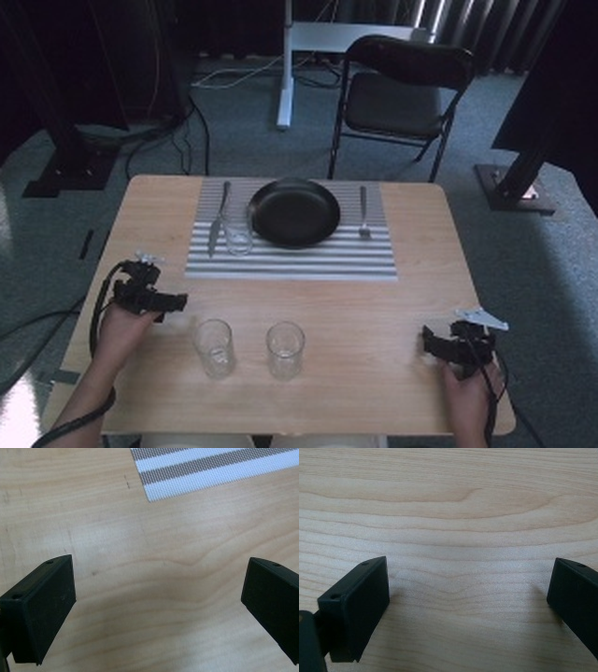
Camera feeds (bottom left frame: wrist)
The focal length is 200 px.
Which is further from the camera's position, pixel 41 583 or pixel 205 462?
pixel 205 462

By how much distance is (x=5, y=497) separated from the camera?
0.143m

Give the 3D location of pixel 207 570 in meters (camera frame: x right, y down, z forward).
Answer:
(0.040, 0.007, 0.141)

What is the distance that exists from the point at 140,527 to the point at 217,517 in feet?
0.186

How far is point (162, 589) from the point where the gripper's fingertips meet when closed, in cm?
2.5

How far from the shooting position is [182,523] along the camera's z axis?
148 millimetres

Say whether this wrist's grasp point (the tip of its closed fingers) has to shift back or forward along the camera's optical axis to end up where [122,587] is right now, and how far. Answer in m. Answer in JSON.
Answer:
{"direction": "forward", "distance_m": 0.020}

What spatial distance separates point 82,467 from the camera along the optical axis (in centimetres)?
15.3

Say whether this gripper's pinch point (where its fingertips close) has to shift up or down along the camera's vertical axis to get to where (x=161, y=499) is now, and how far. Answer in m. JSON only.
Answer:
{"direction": "up", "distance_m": 0.052}

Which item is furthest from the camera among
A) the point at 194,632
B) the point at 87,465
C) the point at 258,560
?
the point at 87,465

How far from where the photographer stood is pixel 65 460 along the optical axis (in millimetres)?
154

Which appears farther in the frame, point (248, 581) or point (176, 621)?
point (176, 621)

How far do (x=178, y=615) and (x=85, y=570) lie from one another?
0.224 feet

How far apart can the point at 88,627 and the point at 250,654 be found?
4.08 inches

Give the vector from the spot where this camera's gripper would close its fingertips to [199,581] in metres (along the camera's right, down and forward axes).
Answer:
(0.029, 0.007, 0.025)

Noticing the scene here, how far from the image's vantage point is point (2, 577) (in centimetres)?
12.9

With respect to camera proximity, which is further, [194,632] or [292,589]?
[194,632]

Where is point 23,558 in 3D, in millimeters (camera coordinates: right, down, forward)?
(-85, -1, 133)

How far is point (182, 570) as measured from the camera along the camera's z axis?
0.139m

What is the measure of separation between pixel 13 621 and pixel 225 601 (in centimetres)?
12.0

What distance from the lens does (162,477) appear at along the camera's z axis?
0.156 m

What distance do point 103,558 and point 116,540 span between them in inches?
0.61

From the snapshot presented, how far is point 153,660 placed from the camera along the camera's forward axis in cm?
12.4

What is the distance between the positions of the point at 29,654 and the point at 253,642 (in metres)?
0.127

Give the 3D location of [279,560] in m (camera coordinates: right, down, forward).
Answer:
(0.092, 0.000, 0.146)

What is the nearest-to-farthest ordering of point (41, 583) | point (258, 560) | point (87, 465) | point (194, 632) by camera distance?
point (41, 583) → point (258, 560) → point (194, 632) → point (87, 465)

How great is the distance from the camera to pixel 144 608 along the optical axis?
13.1 cm
